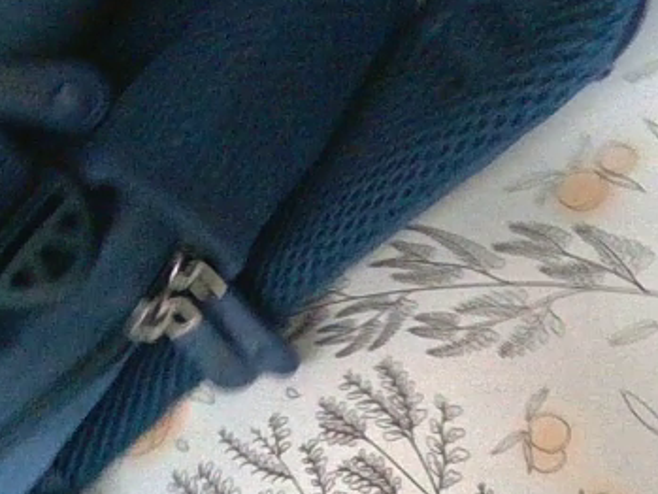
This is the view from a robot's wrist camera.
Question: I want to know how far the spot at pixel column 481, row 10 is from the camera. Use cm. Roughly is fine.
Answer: 17 centimetres.

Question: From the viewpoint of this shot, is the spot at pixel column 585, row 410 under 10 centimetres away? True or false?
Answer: False.

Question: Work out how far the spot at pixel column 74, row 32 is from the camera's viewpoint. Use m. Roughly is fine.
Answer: 0.17 metres.

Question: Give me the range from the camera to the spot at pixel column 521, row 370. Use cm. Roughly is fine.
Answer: 17 centimetres.

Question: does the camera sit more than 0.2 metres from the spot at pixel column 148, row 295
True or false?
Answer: False.

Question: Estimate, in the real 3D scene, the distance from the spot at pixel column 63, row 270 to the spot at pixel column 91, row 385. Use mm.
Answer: 28 millimetres.

